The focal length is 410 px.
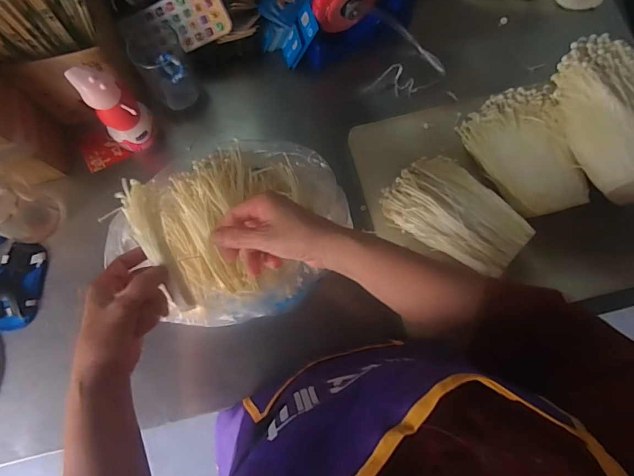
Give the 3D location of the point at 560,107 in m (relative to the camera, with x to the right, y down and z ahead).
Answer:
(0.282, -0.154, 0.489)

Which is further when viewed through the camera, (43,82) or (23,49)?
(43,82)

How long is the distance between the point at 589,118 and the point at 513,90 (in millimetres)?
114

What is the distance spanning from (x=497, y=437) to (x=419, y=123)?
0.535 metres

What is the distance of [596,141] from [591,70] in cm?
7.7

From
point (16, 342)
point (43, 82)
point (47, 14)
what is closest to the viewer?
point (47, 14)

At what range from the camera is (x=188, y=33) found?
1.822 ft

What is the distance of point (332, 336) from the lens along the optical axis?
631mm

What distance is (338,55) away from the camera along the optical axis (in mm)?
672

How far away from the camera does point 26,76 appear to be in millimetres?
480

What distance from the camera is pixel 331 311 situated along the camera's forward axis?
638mm

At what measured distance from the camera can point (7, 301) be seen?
53.9cm

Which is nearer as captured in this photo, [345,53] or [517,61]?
[345,53]

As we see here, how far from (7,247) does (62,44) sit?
0.287 meters

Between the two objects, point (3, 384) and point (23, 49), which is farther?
point (3, 384)

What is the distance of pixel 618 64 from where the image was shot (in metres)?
0.451

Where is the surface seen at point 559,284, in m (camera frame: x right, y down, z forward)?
(0.336, 0.061, 0.603)

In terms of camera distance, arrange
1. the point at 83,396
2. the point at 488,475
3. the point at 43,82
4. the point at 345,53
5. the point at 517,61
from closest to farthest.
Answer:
1. the point at 488,475
2. the point at 83,396
3. the point at 43,82
4. the point at 345,53
5. the point at 517,61

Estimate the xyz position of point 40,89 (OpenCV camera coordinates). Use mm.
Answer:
(-363, -195, 498)

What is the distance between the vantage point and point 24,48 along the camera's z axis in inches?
17.62

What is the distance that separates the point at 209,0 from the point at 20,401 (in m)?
0.601

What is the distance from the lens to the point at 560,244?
0.606m

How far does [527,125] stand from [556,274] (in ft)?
0.713
